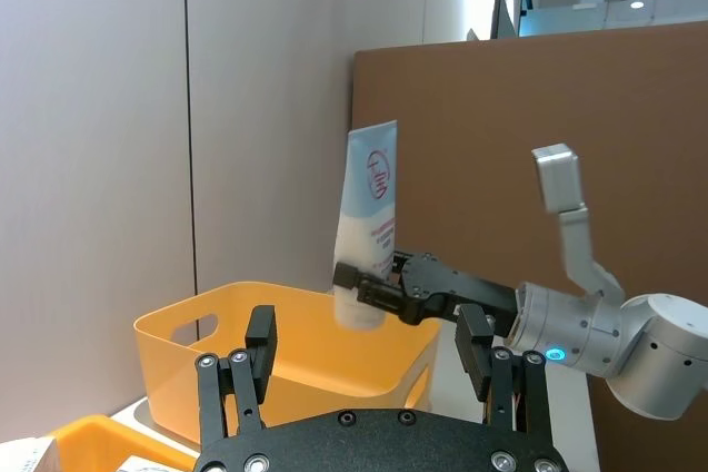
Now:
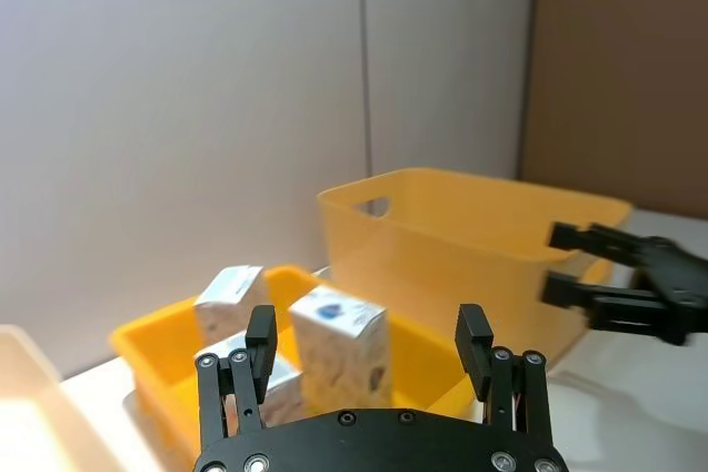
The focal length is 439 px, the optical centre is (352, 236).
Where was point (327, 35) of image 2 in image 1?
[149, 151]
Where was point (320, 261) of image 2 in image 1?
[136, 391]
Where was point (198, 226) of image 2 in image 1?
out of view
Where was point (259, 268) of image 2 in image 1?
[51, 438]
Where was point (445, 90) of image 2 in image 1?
[273, 202]
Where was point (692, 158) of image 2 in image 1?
[479, 264]
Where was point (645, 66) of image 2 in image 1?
[438, 188]
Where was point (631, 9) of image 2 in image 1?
[425, 143]
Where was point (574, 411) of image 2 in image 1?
out of view
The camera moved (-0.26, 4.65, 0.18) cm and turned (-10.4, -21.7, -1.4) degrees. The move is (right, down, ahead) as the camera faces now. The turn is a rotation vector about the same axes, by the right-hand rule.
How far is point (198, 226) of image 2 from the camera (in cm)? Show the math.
Match in image 1: out of view, so can't triangulate
Depth by eye: about 46.8 cm
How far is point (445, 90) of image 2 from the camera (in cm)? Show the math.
Match in image 1: (273, 202)
Lens distortion: small
Corrected for the turn = (273, 202) rotated by (10.4, 21.7, 1.4) degrees = (444, 119)
Disparity in y = 119 - 90 = 29 px
Pixels from centre = 119 - 236 = -117 px
Depth = (focal length * move down - pixels from centre * move ahead) / disparity = (439 * 4.65 - (-117) * 0.18) / 29 = (2041.35 - (-21.06)) / 29 = 2062.41 / 29 = 71.1 cm
